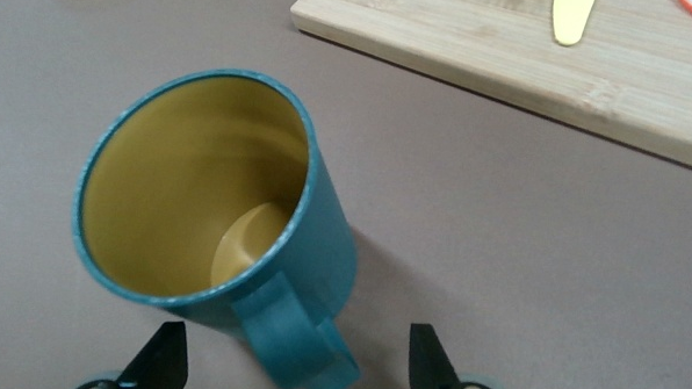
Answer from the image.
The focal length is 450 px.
1. Say whether I should move up or down, in my camera's view, to point at the cup.
up
2. Figure out the distance from the fingertips to the handle at (304, 354).
44mm
3. Must the end effector translate rightward to align with the cup? Reply YES or NO.
NO
4. Checking: how far is the cup from my camera right now?
221mm
